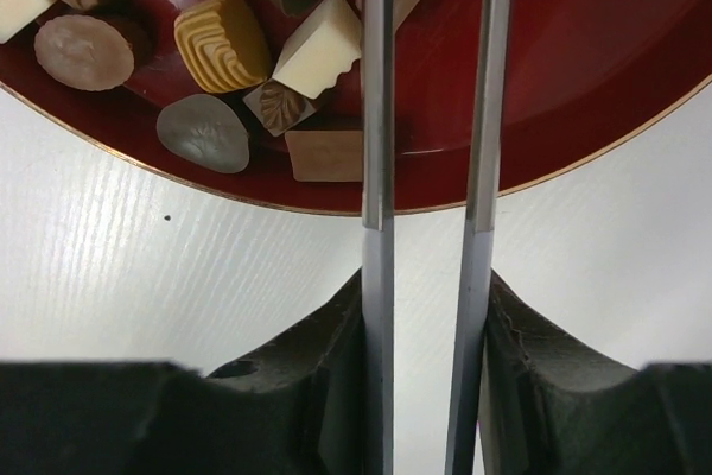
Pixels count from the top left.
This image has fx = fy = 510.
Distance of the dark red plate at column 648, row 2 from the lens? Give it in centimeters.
16.4 centimeters from the camera.
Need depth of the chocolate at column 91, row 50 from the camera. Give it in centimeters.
Close to 16.7 centimeters.
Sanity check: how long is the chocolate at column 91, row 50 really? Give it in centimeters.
Best guess, 3.7 centimeters.
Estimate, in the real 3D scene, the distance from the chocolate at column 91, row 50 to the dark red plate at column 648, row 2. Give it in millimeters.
roughly 182 millimeters
